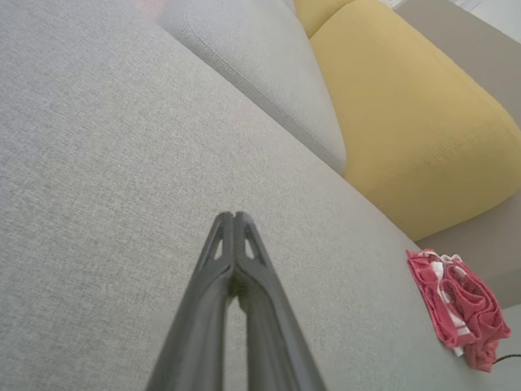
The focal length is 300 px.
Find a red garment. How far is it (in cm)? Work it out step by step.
Position in the image: (461, 300)
Opposite edges: (440, 257), (490, 370)
Apparent size = sqrt((490 - 440)**2 + (370 - 257)**2) = 124 px
Actual size ~ 19.7 cm
Depth = focal length * actual size / apparent size = 300 * 19.7 / 124 = 47.7 cm
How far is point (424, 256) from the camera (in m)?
0.514
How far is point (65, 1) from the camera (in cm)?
28.1
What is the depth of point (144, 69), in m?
0.298
